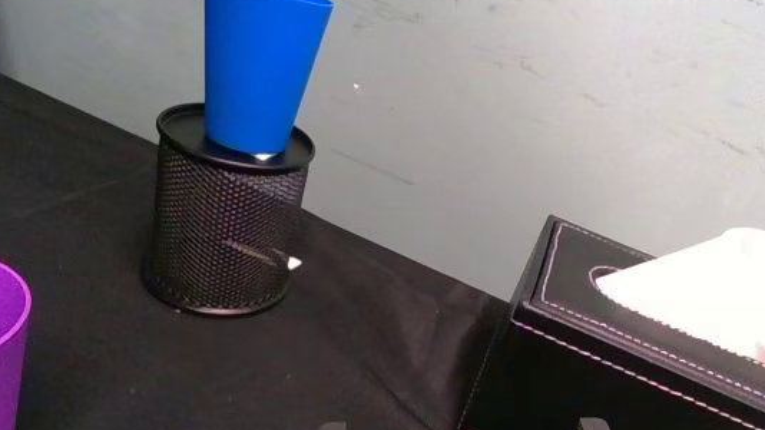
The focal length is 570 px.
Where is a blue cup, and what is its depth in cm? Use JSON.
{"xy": [265, 23], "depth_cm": 25.9}
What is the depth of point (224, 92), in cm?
27.9
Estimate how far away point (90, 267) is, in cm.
32.6
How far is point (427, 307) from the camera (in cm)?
39.7
